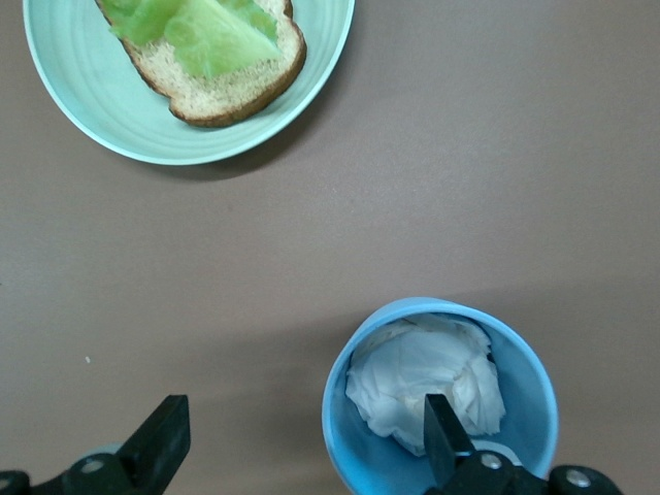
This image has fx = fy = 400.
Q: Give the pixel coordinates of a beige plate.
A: Not in frame
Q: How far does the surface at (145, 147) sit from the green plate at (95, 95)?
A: 5.1 cm
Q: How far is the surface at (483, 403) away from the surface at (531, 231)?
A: 10.8 cm
